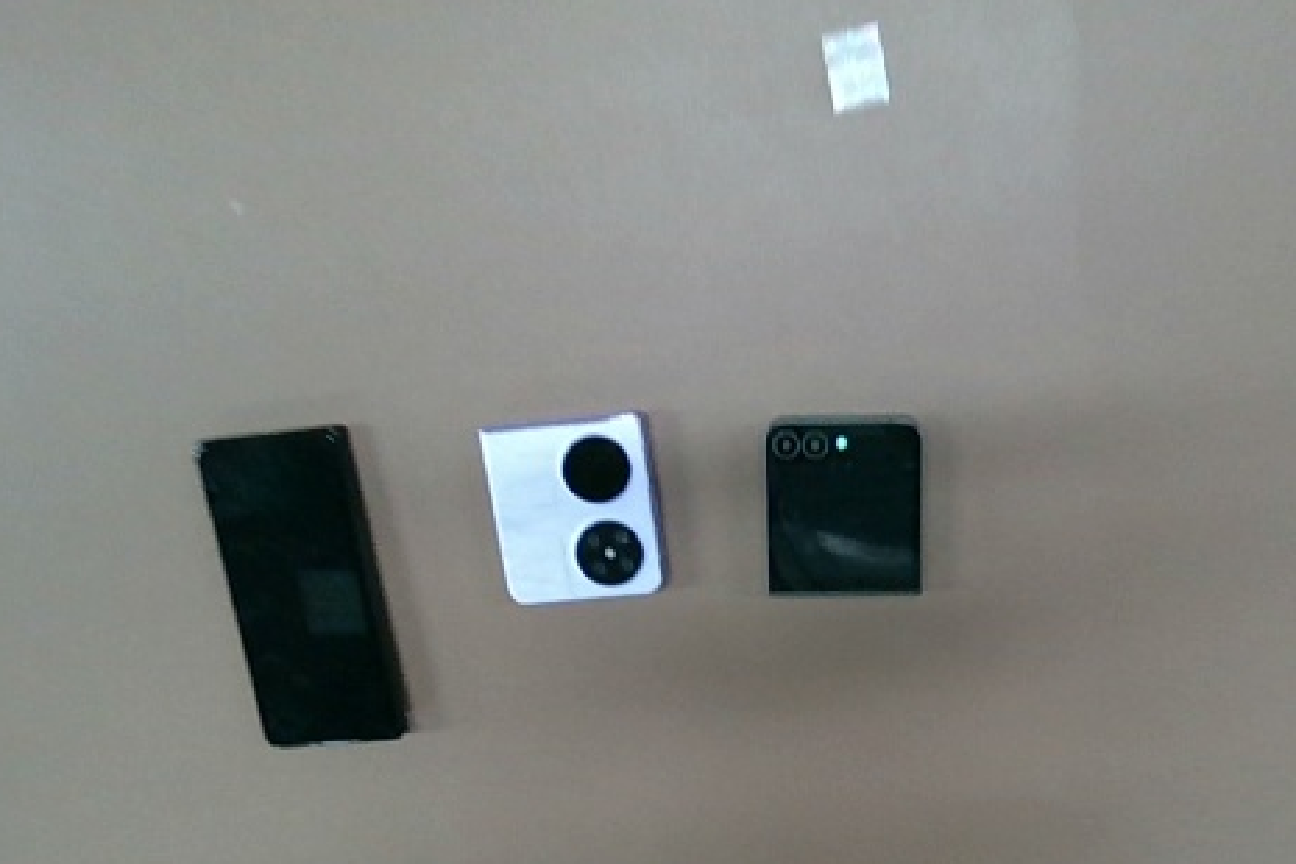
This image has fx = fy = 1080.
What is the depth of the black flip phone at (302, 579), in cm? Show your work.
True size ≈ 15.4 cm
Edge pixels: (269, 435), (340, 739)
Apparent size = sqrt((340 - 269)^2 + (739 - 435)^2) = 312 px
Depth = focal length * true size / apparent size = 1080 * 15.4 / 312 = 53.3 cm
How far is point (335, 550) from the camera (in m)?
0.510
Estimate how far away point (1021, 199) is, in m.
0.468
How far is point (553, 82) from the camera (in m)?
0.460
